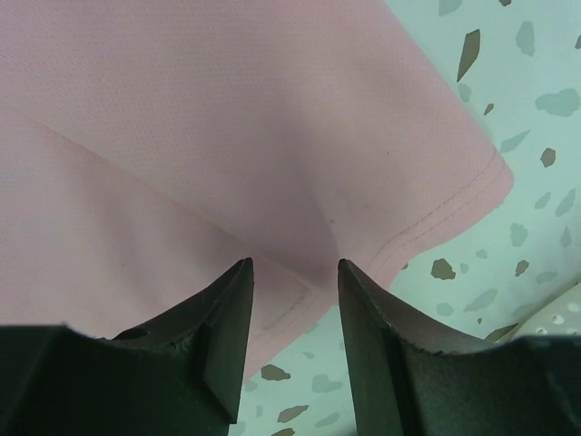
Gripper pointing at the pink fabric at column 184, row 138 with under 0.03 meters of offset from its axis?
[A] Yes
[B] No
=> [B] No
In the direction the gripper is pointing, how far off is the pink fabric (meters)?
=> 0.023 meters
